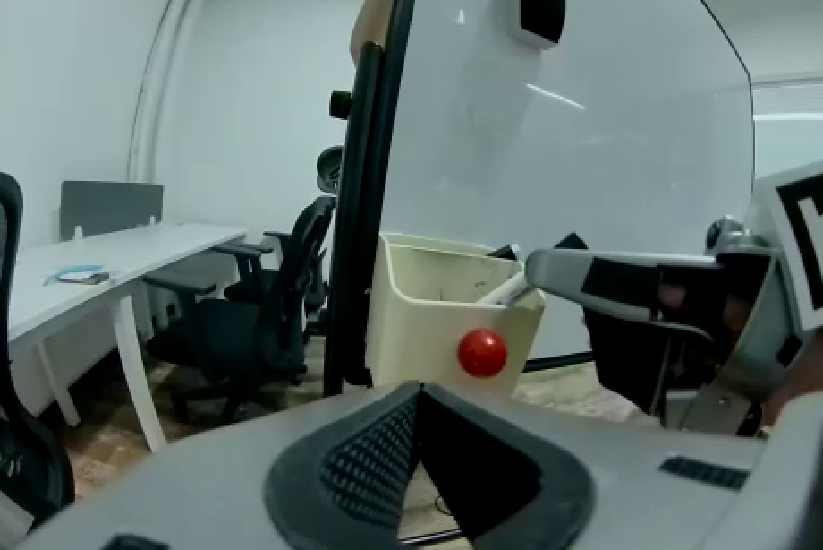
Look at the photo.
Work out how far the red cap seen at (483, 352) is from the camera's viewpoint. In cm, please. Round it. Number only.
16
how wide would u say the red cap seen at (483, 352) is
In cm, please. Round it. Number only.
3
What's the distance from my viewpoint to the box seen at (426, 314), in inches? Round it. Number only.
6
